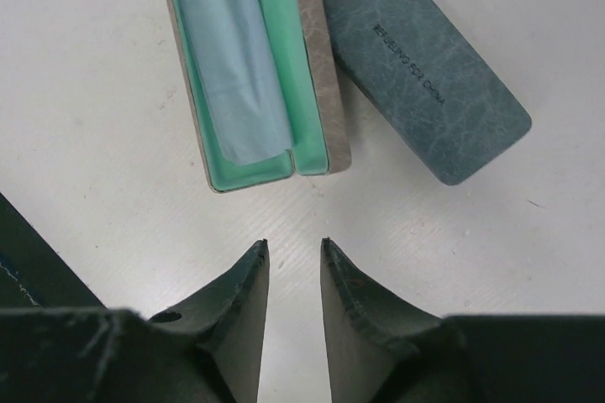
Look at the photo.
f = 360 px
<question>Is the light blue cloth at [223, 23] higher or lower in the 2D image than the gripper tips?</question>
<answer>higher</answer>
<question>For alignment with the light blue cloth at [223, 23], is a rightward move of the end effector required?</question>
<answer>no</answer>
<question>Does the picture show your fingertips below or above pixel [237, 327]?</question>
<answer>above</answer>
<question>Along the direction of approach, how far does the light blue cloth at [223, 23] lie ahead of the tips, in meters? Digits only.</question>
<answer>0.186</answer>
